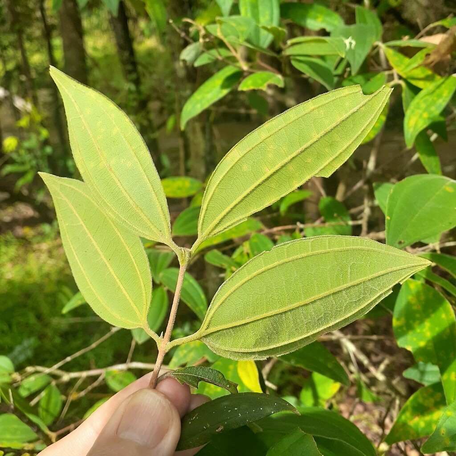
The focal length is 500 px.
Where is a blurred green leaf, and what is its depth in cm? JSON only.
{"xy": [418, 415], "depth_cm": 21.1}
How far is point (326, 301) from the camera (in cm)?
13.6
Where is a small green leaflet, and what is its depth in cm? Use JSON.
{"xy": [301, 294], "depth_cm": 13.7}
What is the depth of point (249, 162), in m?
0.141
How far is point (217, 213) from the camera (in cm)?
14.6
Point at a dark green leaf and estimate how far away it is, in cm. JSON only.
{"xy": [227, 416], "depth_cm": 14.7}
